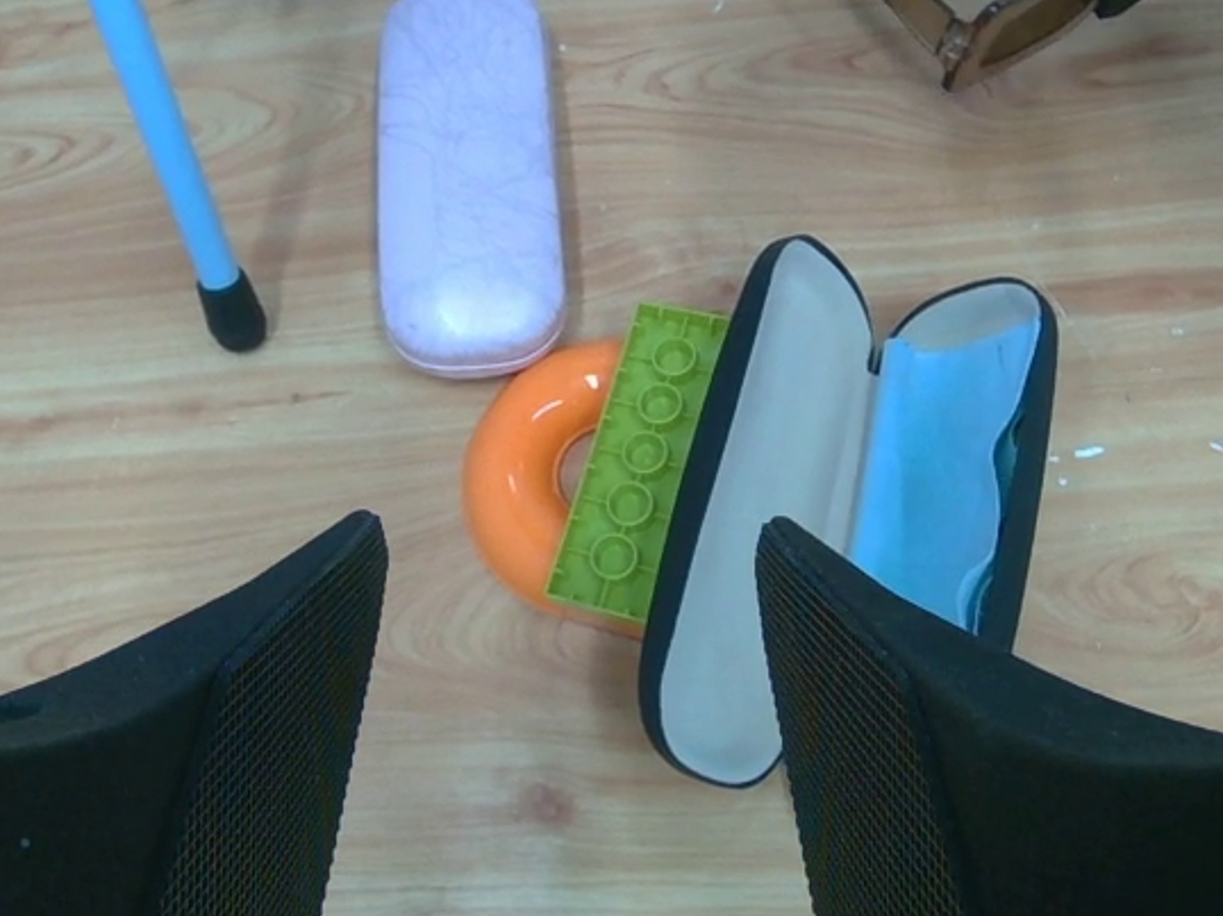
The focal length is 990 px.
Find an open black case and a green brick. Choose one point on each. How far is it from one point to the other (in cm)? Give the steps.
Open black case: at (826, 487), depth ≈ 28.6 cm
Green brick: at (639, 462), depth ≈ 29.1 cm
Offset across the image ≈ 5.5 cm
Depth offset = 29.1 − 28.6 = 0.5 cm
Total distance = √(offset across the image² + depth offset²) = √(5.5² + 0.5²) = 5.5 cm
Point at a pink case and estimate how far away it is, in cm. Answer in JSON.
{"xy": [471, 178], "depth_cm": 32.3}
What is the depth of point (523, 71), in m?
0.344
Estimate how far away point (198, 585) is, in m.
0.318
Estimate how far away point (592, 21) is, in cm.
39.4
